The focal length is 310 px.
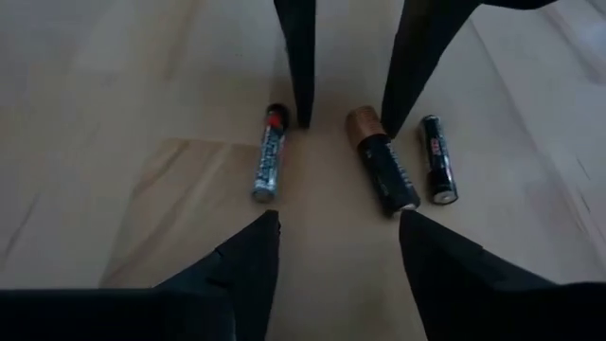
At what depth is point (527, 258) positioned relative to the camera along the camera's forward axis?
116 millimetres

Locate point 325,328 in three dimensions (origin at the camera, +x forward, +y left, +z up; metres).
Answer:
(0.091, -0.006, -0.046)

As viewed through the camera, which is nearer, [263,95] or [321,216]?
[321,216]

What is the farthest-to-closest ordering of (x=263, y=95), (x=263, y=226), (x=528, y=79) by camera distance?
(x=528, y=79) → (x=263, y=95) → (x=263, y=226)

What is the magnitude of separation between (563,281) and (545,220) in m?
0.025

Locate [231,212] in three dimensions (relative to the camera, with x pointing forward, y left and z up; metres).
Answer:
(0.106, 0.025, -0.014)

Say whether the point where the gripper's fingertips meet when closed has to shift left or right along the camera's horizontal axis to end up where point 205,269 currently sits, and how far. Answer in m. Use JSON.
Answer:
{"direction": "left", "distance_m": 0.032}

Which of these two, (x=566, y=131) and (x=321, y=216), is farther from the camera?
(x=566, y=131)

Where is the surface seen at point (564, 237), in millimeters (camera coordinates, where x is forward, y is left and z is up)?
(125, -106, -27)

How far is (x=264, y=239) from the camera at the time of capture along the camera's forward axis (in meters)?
0.084

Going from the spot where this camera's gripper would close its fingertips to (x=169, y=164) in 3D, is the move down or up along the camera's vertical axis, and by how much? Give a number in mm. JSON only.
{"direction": "up", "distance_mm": 21}

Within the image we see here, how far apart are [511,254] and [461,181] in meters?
0.033

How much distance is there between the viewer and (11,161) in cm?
10.2

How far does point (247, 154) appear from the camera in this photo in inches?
4.69

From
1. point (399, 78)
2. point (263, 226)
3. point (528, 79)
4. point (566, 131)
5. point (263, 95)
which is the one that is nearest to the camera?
point (263, 226)

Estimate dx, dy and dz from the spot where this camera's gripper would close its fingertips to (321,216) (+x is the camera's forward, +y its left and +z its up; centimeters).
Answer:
(0.1, 0.5, 0.3)

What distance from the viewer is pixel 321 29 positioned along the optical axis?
0.566 feet

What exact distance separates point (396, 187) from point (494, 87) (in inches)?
4.28

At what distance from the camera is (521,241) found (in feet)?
0.393

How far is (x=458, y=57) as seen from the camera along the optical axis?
0.598 ft

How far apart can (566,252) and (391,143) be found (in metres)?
0.080

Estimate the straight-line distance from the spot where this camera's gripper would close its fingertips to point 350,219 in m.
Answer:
0.007

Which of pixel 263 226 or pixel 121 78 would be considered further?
pixel 121 78

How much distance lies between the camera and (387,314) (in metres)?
0.096

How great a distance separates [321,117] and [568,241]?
0.370 feet

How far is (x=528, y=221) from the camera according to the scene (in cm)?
12.6
